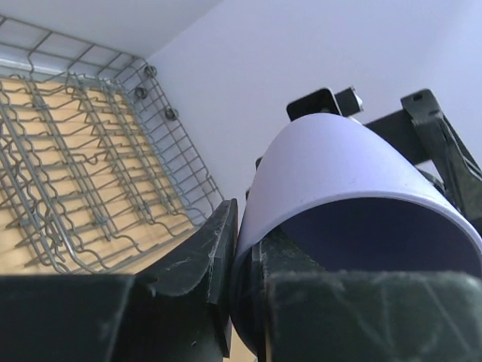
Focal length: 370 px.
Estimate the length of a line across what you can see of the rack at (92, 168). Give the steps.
True size ~ 44.1 cm
Edge pixels: (5, 16), (135, 261)
Apparent size = sqrt((135 - 5)**2 + (261 - 16)**2) = 277 px
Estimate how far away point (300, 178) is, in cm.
10.8
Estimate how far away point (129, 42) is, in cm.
80.1
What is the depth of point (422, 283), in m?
0.034
